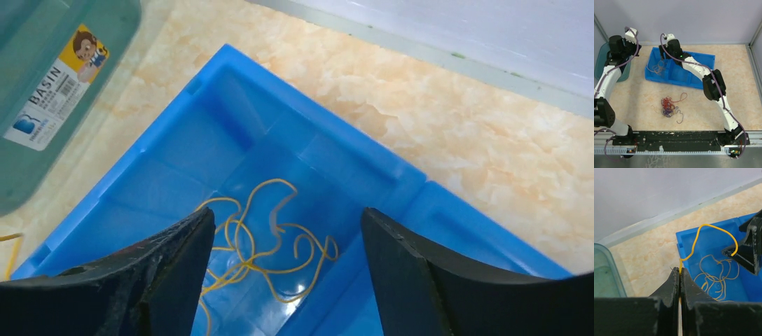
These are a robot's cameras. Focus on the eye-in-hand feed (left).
### Give me the direct distance from the blue bin @ (392, 175) to pixel (179, 271). Round it.
4 inches

### Give me the direct distance from pixel (124, 301) to pixel (533, 27). Round it.
13 inches

### Give me the direct distance from pixel (440, 20) to pixel (28, 252). Round it.
19 inches

### Give me the direct distance from pixel (339, 216) to pixel (436, 20). Round it.
9 inches

### Are the camera and the blue bin @ (392, 175) separated by more than 3.3 inches?
yes

### Camera-wise, pixel (436, 20) or pixel (124, 301), which is closer?
pixel (124, 301)

### How far is pixel (28, 252) from where the picture was taken? Round it.
12 inches

